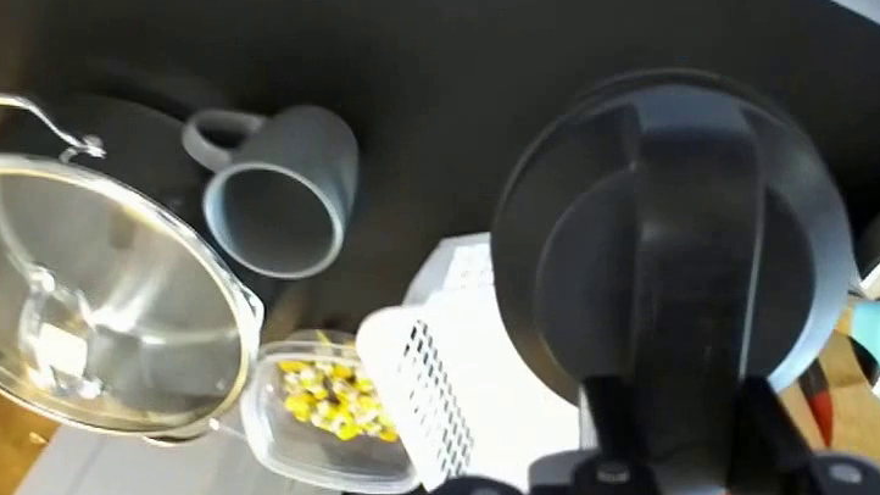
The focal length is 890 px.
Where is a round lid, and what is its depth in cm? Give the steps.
Location: (579, 249)
Endpoints: (566, 395), (775, 111)
Span in the image = √((775 - 566)² + (395 - 111)²) = 353 px
Real span ≈ 6.6 cm
Depth = focal length × real span / span in the image = 890 × 6.6 / 353 = 16.6 cm
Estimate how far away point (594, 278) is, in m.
0.166
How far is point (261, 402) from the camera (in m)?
0.780
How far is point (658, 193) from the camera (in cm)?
14.3
